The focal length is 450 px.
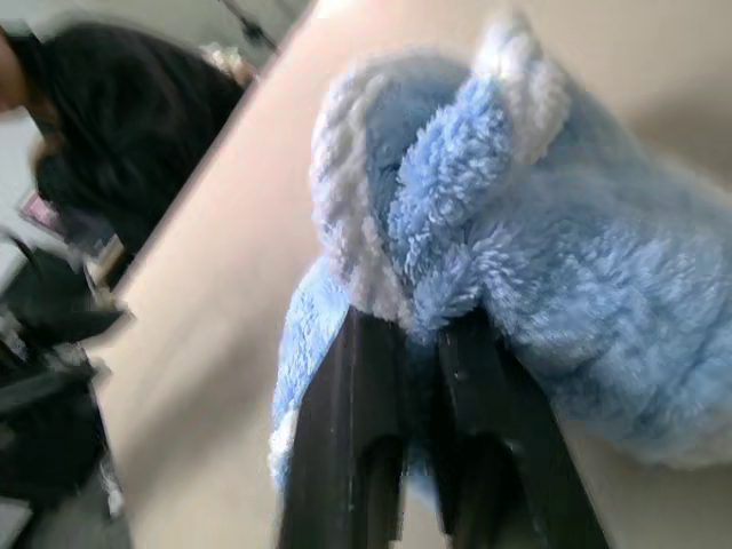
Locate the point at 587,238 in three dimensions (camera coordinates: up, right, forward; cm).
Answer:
(0.5, 3.3, 6.6)

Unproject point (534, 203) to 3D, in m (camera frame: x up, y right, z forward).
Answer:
(0.010, 0.026, 0.066)

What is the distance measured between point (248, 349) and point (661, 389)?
23.8 centimetres

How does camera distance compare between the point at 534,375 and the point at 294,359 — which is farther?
the point at 294,359

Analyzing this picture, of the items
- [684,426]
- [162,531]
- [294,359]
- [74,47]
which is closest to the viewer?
[684,426]

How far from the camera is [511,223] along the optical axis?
0.215 ft

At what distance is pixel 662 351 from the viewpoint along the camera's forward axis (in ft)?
0.207

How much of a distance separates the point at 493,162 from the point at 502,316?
0.073 ft

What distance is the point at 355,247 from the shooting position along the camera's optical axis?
6.8cm

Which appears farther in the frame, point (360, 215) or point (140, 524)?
point (140, 524)

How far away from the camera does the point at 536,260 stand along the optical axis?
0.065m

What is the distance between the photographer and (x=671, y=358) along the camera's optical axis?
0.207 ft

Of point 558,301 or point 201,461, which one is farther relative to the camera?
point 201,461

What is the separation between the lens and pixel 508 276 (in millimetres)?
66

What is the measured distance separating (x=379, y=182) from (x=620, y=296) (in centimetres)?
3.9

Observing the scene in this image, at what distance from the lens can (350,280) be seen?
6.8cm

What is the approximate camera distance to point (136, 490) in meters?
0.287

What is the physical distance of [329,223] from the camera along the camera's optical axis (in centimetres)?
6.9

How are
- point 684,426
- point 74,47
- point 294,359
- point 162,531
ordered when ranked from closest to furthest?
1. point 684,426
2. point 294,359
3. point 162,531
4. point 74,47

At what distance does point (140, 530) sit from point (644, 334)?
29.4 centimetres

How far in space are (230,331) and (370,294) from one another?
254 mm

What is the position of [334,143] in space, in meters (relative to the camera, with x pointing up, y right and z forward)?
(0.020, -0.004, 0.071)
